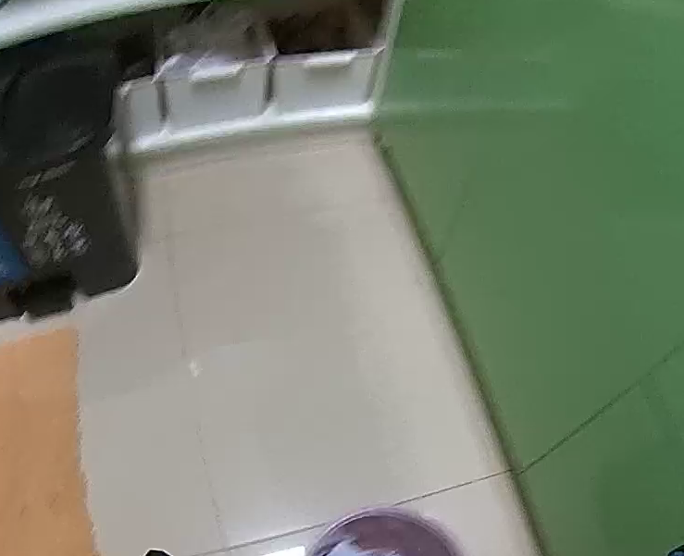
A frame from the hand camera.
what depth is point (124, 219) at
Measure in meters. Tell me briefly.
Along the camera's viewing axis, point (124, 219) is 0.92 meters out.
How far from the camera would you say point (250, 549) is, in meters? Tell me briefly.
From the viewpoint of this photo, point (250, 549) is 0.77 meters away.
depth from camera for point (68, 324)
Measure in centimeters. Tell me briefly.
Point (68, 324) is at a depth of 96 centimeters.
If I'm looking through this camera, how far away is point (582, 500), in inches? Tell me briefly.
Looking through the camera, point (582, 500) is about 25 inches away.
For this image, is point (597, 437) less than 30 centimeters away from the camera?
no
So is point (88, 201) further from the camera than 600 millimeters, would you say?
yes
